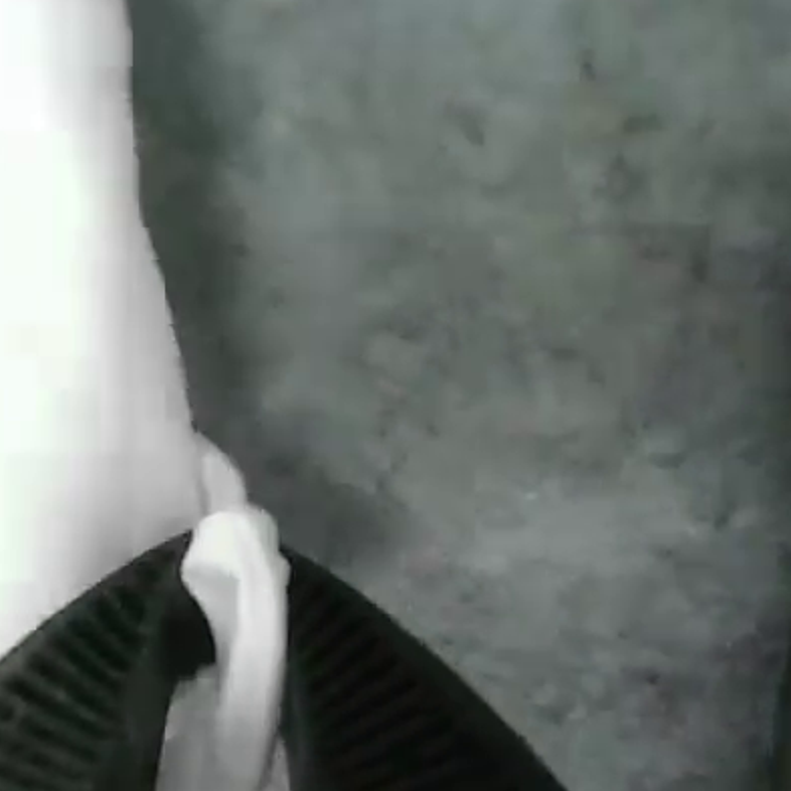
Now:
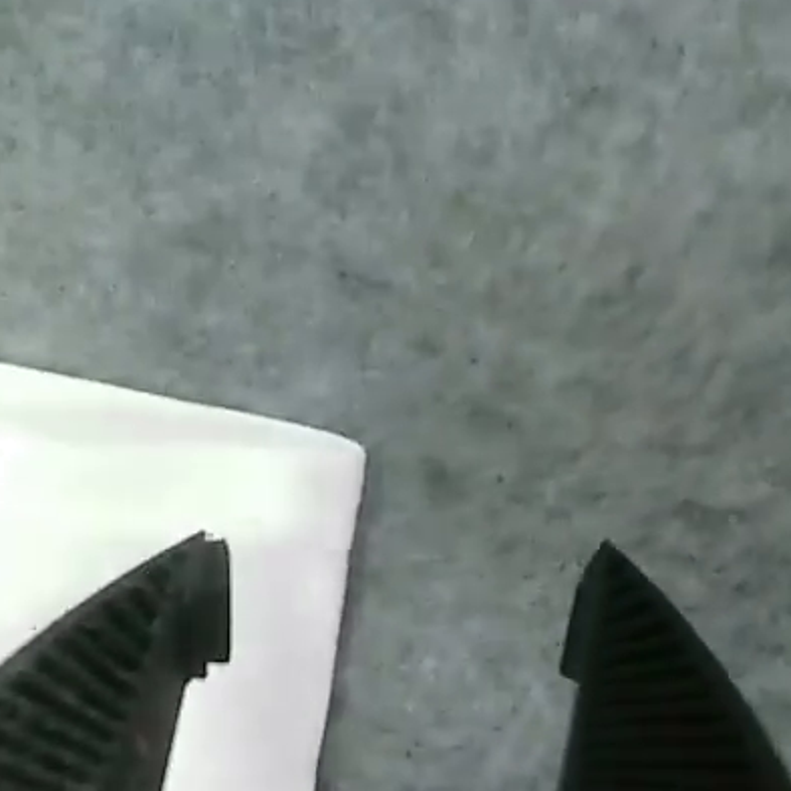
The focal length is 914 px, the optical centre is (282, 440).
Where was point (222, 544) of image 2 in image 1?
moved
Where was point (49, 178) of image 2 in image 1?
out of view
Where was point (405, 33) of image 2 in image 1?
out of view
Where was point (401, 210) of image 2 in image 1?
out of view
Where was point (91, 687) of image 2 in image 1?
on the gripper
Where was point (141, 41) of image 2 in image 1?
out of view
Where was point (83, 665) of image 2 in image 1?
on the gripper
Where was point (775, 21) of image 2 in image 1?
out of view
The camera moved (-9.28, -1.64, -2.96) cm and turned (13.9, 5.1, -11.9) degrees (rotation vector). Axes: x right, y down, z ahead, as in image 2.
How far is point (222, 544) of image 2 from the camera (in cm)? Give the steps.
Match in image 1: it moved, so can't triangulate
Depth by eye ~ 12.2 cm
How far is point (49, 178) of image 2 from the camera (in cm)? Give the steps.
Match in image 1: out of view, so can't triangulate
Depth by eye ~ 13.7 cm
